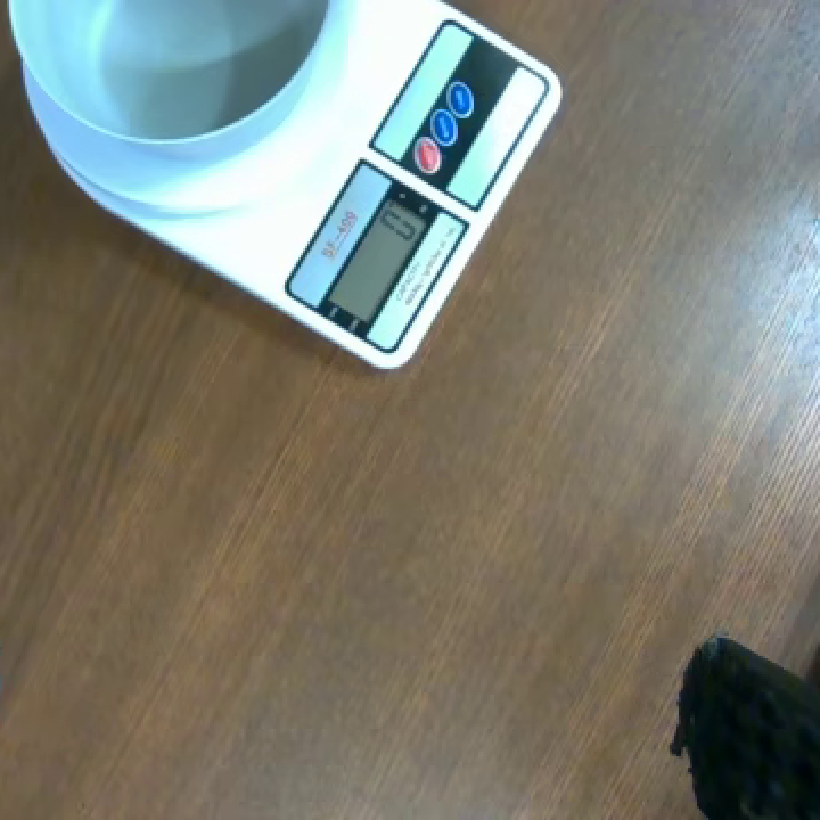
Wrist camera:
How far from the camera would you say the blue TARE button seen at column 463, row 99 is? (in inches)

Maybe 12.8 in.

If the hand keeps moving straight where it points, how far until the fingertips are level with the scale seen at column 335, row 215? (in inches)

About 10.1 in, forward only.

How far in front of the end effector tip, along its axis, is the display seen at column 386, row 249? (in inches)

Approximately 9.8 in.

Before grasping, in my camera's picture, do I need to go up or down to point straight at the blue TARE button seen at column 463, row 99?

Go up.

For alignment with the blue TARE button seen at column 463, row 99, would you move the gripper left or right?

Right, judging by the image.

